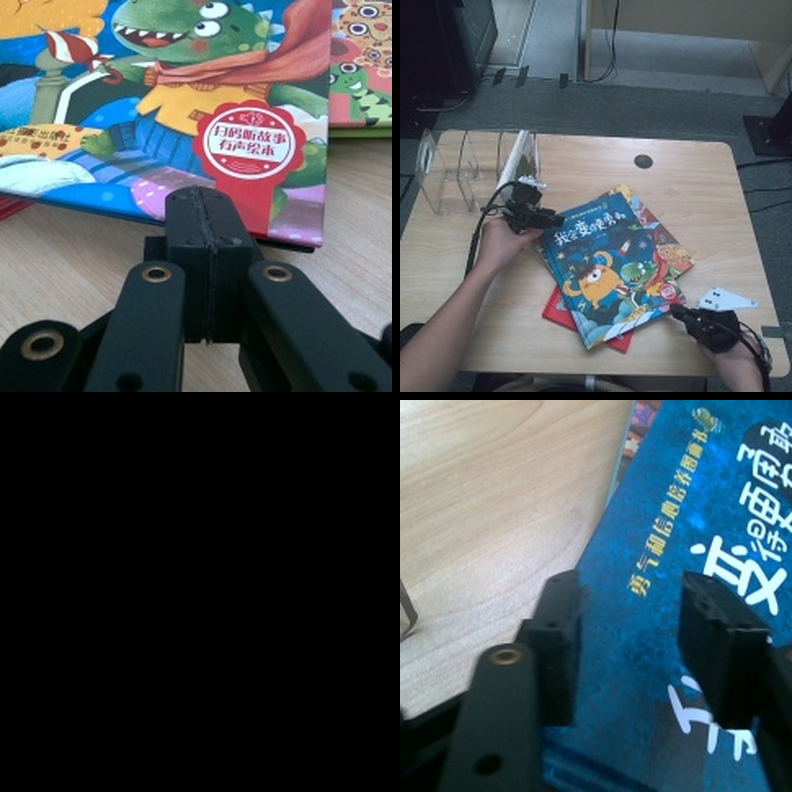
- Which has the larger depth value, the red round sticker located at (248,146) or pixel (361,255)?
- pixel (361,255)
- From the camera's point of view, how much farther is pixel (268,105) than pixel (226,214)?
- 0.032 m
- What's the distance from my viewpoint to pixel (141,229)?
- 0.138 m
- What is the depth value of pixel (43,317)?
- 0.122 m
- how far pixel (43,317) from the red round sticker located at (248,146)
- 0.093 m
